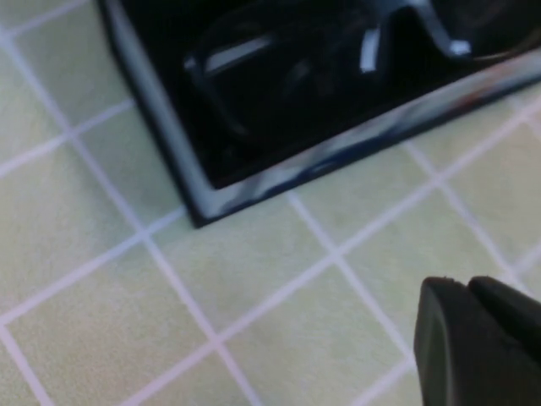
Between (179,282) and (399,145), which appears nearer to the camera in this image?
(179,282)

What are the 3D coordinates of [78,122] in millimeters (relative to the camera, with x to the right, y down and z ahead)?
(-63, -30, 172)

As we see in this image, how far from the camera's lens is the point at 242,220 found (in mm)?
171

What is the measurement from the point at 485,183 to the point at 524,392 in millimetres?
136

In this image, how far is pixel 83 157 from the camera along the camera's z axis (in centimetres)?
16.9

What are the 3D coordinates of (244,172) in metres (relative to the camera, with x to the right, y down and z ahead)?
(-0.006, -0.011, 0.142)

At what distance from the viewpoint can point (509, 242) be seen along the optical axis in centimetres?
18.4

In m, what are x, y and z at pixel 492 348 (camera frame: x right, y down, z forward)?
(0.035, 0.021, 0.080)

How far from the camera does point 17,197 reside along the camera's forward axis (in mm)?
162

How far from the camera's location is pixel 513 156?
0.19m

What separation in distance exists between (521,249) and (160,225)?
127 mm

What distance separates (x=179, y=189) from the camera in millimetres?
171

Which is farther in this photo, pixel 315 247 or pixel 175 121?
pixel 315 247

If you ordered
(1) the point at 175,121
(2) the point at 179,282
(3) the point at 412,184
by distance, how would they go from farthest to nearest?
(3) the point at 412,184, (2) the point at 179,282, (1) the point at 175,121

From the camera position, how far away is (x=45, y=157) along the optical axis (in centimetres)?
16.7

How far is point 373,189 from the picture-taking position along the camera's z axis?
182 millimetres

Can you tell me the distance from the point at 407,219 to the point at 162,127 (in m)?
0.09

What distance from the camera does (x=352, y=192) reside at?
180mm

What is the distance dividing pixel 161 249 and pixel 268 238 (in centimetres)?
3.5

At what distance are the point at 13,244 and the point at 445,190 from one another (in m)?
0.15

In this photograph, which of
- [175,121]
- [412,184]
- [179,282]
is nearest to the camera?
[175,121]

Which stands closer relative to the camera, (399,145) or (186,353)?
(186,353)

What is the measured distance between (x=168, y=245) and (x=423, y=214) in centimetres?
9.0
